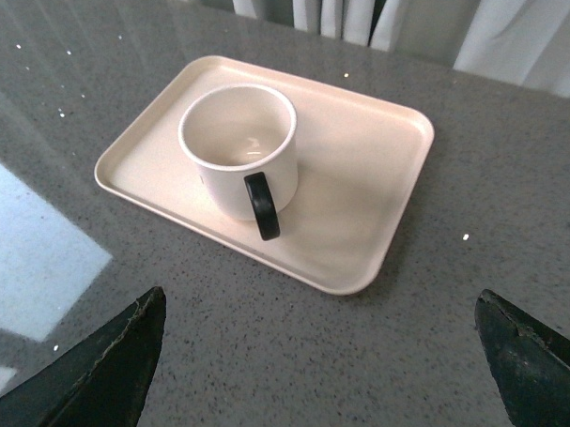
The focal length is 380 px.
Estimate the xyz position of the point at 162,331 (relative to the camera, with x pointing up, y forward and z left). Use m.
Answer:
(-0.031, 0.097, 0.032)

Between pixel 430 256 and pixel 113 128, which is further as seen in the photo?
pixel 113 128

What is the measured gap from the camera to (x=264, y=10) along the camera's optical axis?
0.538 metres

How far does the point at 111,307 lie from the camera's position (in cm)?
31.8

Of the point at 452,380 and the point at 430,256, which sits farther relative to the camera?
the point at 430,256

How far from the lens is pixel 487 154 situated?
0.373 meters

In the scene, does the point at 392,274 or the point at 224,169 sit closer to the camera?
the point at 224,169

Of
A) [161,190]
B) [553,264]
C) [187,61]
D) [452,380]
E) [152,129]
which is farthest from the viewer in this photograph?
[187,61]

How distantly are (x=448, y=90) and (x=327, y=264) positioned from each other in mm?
263

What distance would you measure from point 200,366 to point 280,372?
0.061 metres

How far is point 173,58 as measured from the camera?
50.4 centimetres

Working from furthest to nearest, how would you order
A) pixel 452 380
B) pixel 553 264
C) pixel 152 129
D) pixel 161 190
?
pixel 152 129 > pixel 161 190 > pixel 553 264 > pixel 452 380

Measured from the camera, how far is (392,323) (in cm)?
29.0

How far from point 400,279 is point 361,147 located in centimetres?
14.7

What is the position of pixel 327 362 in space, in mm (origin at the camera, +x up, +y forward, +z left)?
(-112, 279, -32)

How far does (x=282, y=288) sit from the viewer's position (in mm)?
314

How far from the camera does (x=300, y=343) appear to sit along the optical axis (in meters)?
0.289

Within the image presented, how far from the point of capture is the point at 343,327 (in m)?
0.292

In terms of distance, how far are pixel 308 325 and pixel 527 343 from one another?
0.227 meters

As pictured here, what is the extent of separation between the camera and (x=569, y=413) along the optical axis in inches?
2.75

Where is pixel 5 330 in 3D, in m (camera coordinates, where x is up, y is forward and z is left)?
(-0.099, 0.314, 0.235)

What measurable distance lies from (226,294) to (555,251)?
28.1 centimetres

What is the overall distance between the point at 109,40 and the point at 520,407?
62.7 cm
